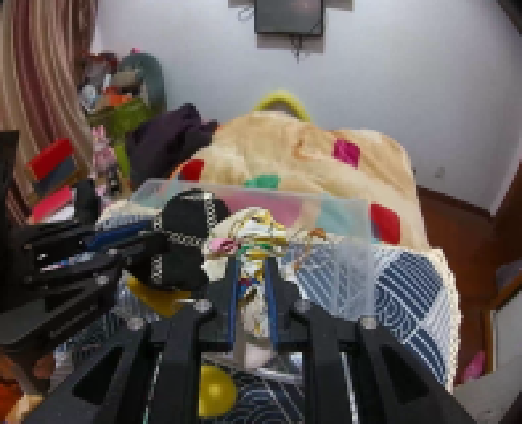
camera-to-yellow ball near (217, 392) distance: 0.11 metres
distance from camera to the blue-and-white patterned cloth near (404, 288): 0.18 metres
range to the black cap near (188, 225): 0.17 metres
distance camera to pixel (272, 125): 0.66 metres
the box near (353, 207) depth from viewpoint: 0.20 metres
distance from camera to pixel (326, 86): 1.16 metres
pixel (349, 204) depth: 0.20 metres
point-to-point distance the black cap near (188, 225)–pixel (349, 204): 0.15 metres
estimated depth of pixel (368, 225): 0.17 metres
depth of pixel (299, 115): 1.32 metres
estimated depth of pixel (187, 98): 1.43 metres
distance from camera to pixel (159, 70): 1.23 metres
